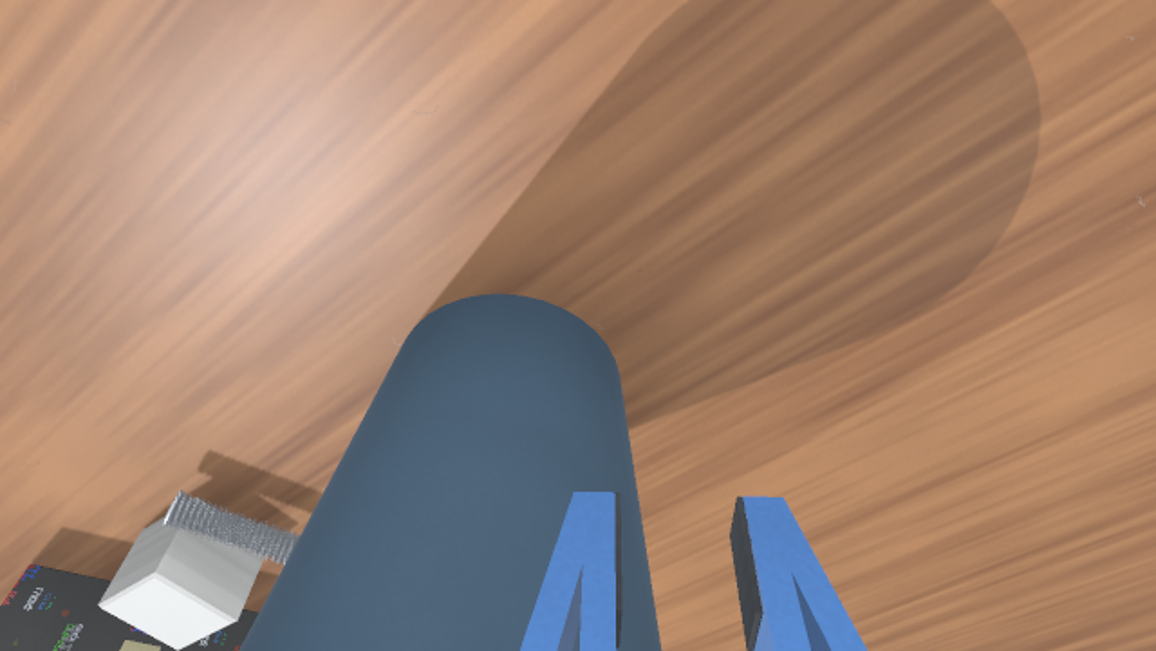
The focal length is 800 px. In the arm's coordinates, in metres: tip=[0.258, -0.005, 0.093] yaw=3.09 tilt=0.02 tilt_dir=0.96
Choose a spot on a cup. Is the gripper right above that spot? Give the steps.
Cup: pixel (465, 490)
Where the gripper would land: (653, 184)
Error right in the image: about -0.030 m
Error up in the image: about -0.022 m
Image right, in the arm's axes = (cos(yaw), sin(yaw)) = (cos(3.09), sin(3.09)) = (-0.999, 0.052)
Image up, in the arm's axes = (-sin(yaw), cos(yaw)) = (-0.052, -0.999)
Move = error right * image right + error up * image up = -0.030 * (-0.999, 0.052) + (-0.022) * (-0.052, -0.999) = (0.031, 0.020) m
New position = tip + move = (0.258, -0.005) + (0.031, 0.020) = (0.289, 0.015) m
Length of the move = sqrt(0.031^2 + 0.020^2) = 0.037 m
Lined up (within 0.02 m)? 0.037 >= 0.02, so no
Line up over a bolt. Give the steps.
Bolt: pixel (230, 528)
Where the gripper would land: (653, 184)
Error right in the image: about -0.105 m
Error up in the image: about -0.096 m
Image right, in the arm's axes = (cos(yaw), sin(yaw)) = (cos(3.09), sin(3.09)) = (-0.999, 0.052)
Image up, in the arm's axes = (-sin(yaw), cos(yaw)) = (-0.052, -0.999)
Move = error right * image right + error up * image up = -0.105 * (-0.999, 0.052) + (-0.096) * (-0.052, -0.999) = (0.110, 0.090) m
New position = tip + move = (0.258, -0.005) + (0.110, 0.090) = (0.368, 0.085) m
Length of the move = sqrt(0.110^2 + 0.090^2) = 0.142 m
Lined up to begin with (within 0.02 m)? 0.142 >= 0.02, so no
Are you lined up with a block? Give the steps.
Block: pixel (181, 584)
Where the gripper would land: (653, 184)
Error right in the image: about -0.117 m
Error up in the image: about -0.106 m
Image right, in the arm's axes = (cos(yaw), sin(yaw)) = (cos(3.09), sin(3.09)) = (-0.999, 0.052)
Image up, in the arm's axes = (-sin(yaw), cos(yaw)) = (-0.052, -0.999)
Move = error right * image right + error up * image up = -0.117 * (-0.999, 0.052) + (-0.106) * (-0.052, -0.999) = (0.122, 0.100) m
New position = tip + move = (0.258, -0.005) + (0.122, 0.100) = (0.380, 0.095) m
Length of the move = sqrt(0.122^2 + 0.100^2) = 0.158 m
Lined up (within 0.02 m)? 0.158 >= 0.02, so no
